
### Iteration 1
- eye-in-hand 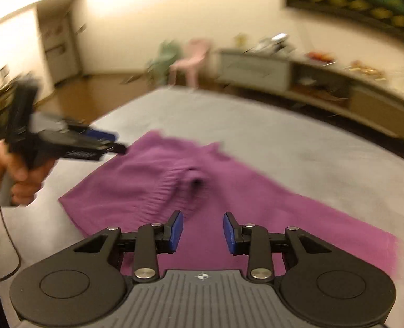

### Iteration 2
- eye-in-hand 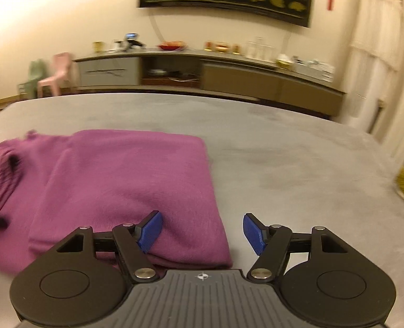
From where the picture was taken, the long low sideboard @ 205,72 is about 1.23 m away.
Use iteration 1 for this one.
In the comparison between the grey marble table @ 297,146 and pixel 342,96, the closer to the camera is the grey marble table @ 297,146.
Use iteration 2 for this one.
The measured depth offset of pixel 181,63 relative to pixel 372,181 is 1.20 m.
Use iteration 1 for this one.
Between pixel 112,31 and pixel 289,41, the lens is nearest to pixel 289,41.
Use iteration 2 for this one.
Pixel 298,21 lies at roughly 1.10 m from the camera.
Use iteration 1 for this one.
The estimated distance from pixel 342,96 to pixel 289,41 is 0.61 m.
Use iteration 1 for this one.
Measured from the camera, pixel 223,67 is 1.62 m away.
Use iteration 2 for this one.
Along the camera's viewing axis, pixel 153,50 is 1.28 m out.
